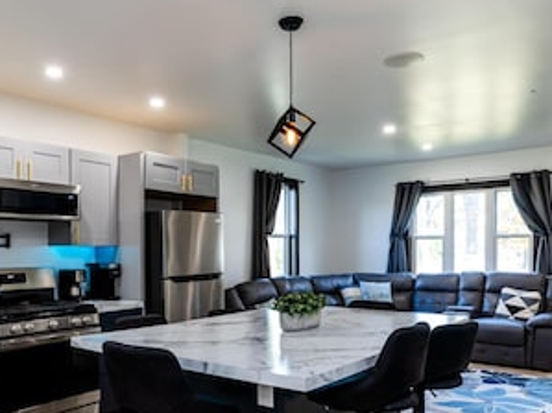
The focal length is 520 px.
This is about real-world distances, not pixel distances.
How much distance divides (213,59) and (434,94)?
2063 millimetres

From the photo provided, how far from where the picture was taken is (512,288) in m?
6.68

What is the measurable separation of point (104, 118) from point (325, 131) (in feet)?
7.79

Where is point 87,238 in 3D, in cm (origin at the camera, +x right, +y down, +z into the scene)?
(-162, 28, 429)

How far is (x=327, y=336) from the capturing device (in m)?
2.46

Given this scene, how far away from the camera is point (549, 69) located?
4.07 metres

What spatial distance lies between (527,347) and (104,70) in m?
5.22

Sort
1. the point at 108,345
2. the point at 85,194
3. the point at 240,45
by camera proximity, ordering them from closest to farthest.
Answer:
the point at 108,345 < the point at 240,45 < the point at 85,194

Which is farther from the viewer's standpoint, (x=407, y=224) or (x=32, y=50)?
(x=407, y=224)

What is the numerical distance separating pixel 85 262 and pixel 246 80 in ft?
7.20

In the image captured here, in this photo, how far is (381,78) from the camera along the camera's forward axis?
13.6 feet

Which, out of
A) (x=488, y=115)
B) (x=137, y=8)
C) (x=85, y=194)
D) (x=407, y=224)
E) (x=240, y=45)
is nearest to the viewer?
(x=137, y=8)

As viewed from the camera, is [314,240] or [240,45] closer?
[240,45]

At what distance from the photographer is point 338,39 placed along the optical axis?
3356 millimetres

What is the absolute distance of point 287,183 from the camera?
7541 mm

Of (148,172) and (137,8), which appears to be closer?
(137,8)

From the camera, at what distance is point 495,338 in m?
6.07

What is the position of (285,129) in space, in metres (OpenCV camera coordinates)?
(0.04, -0.43, 3.08)

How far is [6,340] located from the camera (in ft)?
10.6

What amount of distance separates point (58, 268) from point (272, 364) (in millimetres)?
3156

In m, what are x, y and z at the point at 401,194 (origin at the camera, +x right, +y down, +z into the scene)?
(1.84, -0.14, 8.02)

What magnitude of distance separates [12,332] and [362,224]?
6.09 m

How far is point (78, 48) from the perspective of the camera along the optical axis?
3.28m
